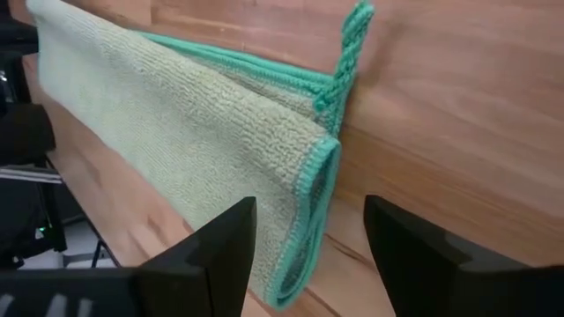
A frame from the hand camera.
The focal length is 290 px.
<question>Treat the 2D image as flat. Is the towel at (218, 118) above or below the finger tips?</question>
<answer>above</answer>
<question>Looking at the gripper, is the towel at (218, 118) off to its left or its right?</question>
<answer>left</answer>
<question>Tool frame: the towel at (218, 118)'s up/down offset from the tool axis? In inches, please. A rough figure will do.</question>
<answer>up: 1</answer>
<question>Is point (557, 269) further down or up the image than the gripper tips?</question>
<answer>down</answer>
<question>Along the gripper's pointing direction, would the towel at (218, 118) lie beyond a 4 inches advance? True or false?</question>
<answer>false</answer>
